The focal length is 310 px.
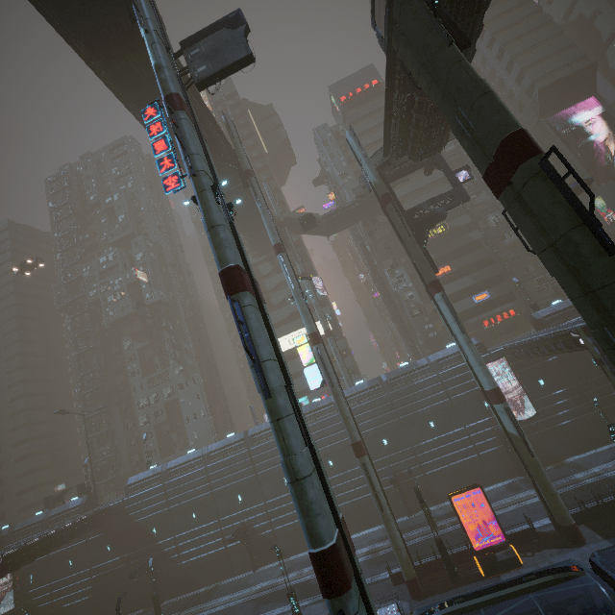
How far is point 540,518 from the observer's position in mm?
23328

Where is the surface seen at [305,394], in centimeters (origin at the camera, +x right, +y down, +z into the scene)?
(-39, 1416, 5006)

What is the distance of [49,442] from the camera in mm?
63812

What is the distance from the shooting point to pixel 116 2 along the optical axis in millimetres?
19703

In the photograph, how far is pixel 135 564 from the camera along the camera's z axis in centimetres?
3688

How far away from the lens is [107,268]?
62.4 meters

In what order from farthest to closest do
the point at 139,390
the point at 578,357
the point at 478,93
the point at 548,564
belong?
the point at 139,390, the point at 578,357, the point at 548,564, the point at 478,93

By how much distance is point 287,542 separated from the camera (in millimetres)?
34188

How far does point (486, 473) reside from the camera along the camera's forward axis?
31.8 m

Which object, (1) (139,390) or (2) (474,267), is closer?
(2) (474,267)

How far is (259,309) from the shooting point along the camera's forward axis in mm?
11367

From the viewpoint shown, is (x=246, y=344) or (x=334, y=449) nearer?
(x=246, y=344)

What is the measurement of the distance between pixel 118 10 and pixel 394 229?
24.7 m

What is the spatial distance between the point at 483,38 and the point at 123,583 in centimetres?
9817

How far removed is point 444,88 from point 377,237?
4005cm

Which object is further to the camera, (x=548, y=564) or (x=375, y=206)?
(x=375, y=206)

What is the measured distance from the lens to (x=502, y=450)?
31.8m

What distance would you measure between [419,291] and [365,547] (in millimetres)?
34972

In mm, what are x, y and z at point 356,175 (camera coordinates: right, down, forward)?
(9143, -24412, 56812)

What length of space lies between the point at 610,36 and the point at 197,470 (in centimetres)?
10729

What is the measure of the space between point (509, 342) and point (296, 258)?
94.0 feet

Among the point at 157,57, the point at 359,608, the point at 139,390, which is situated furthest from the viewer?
the point at 139,390

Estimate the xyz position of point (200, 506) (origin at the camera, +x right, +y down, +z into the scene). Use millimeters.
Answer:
(-12903, 24012, 37031)
